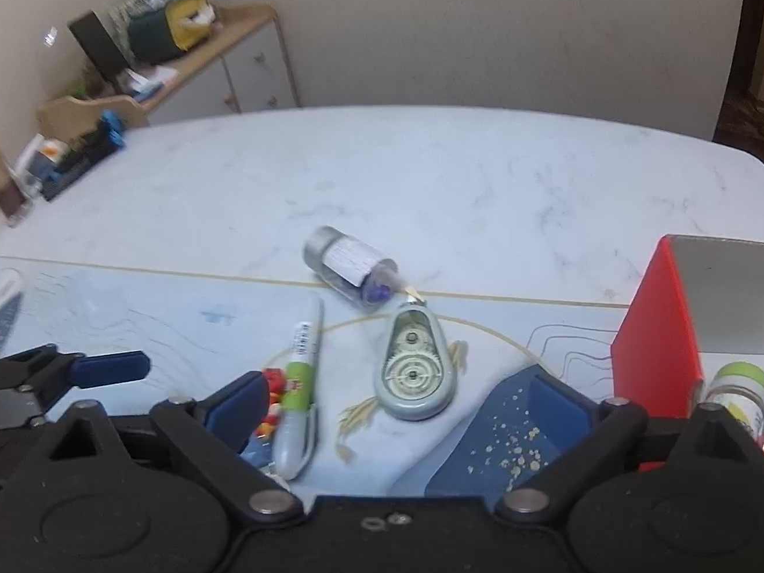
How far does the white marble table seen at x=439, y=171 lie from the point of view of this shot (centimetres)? about 42.9 centimetres
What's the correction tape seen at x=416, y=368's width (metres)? about 0.049 metres
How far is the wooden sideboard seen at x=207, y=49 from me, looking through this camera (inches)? about 32.8 inches
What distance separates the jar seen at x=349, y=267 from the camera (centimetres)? about 30.3 centimetres
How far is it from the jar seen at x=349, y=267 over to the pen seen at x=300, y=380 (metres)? about 0.086 metres
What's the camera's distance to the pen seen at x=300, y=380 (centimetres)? about 26.9 centimetres
